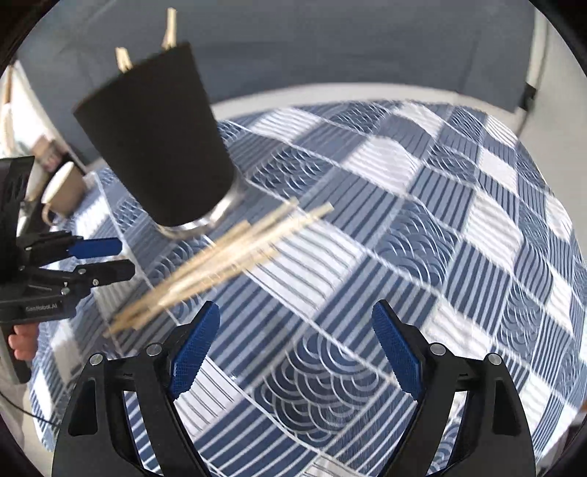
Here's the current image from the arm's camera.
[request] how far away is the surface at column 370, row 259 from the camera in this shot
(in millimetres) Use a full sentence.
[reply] In this image, the depth of the surface at column 370, row 259 is roughly 176 mm.
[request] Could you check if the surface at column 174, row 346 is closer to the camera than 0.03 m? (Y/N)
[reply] N
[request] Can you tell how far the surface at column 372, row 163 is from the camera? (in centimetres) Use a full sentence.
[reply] From the viewpoint of this photo, the surface at column 372, row 163 is 22.8 cm away.
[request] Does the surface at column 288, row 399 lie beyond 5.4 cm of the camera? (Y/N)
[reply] Y
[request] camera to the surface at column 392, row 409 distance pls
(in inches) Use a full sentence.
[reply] The estimated depth of the surface at column 392, row 409 from the camera is 4.6 in.
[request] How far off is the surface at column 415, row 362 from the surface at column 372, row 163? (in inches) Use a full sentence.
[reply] The distance of the surface at column 372, row 163 from the surface at column 415, row 362 is about 8.5 in.
